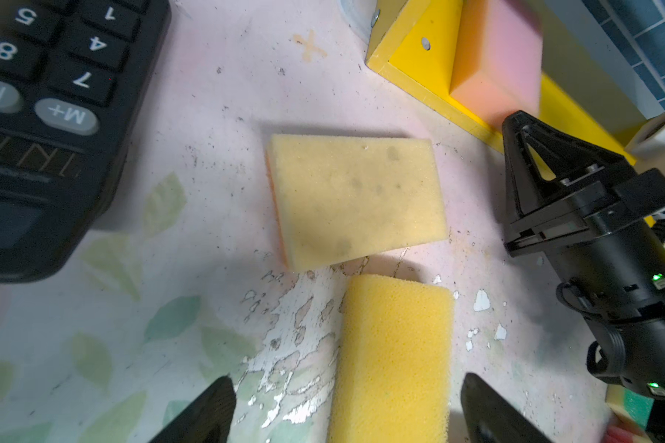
Which way across the photo must the yellow sponge seen at 390,400 be dragged so that it reaches the black calculator seen at 79,50? Answer right or left. Answer: left
Along the horizontal axis, is the end effector left of the pink sponge seen at 496,79? (yes/no) Answer: yes
Does the pink sponge seen at 496,79 have to move farther from or closer to the camera to get to the black calculator seen at 79,50? Answer: closer
Which vertical direction in the frame gets the yellow sponge seen at 390,400 over to the pink sponge seen at 496,79? Answer: up
To head to the yellow sponge seen at 390,400, should the black calculator seen at 79,50 move down or up in the image? Answer: down
